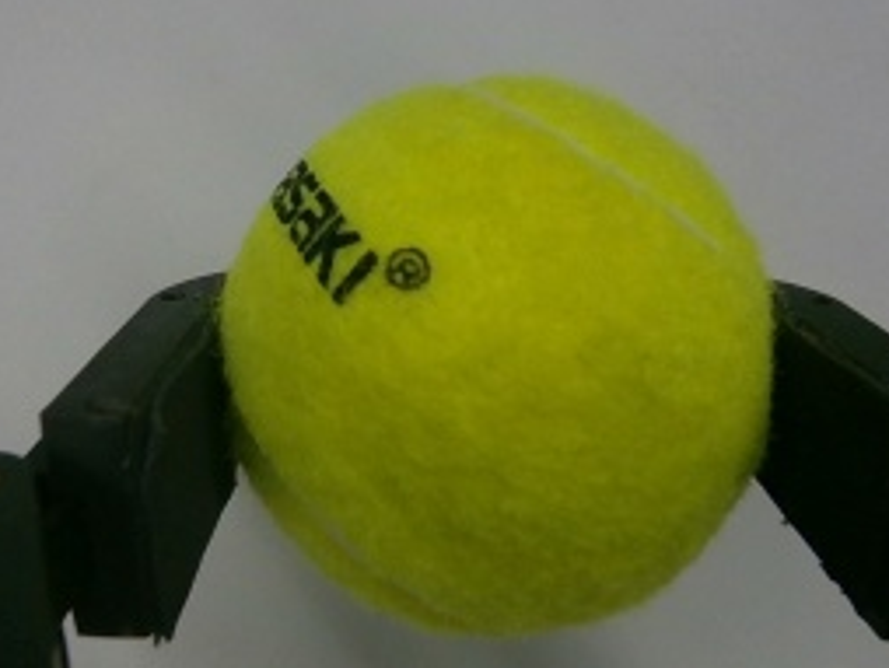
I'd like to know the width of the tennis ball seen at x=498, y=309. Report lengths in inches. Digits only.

2.2

